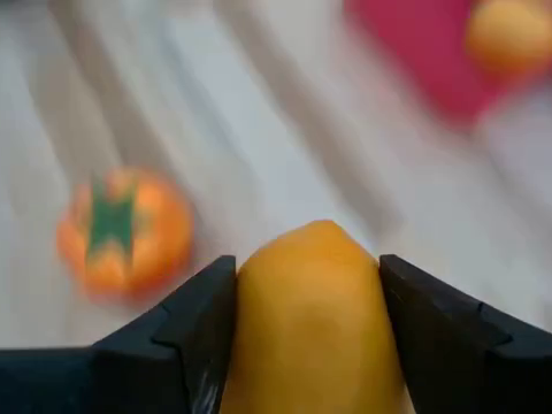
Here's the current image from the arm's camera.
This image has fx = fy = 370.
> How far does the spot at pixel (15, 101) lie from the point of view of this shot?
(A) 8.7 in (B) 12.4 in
(B) 12.4 in
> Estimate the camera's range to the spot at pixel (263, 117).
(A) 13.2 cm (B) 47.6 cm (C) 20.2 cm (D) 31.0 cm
(D) 31.0 cm
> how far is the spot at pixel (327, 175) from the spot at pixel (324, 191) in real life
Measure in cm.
1.4 cm
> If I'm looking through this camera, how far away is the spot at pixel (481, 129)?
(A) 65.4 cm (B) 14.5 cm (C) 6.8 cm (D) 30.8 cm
(D) 30.8 cm
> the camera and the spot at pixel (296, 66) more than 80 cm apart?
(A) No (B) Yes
(A) No
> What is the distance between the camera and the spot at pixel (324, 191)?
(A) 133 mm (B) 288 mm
(B) 288 mm
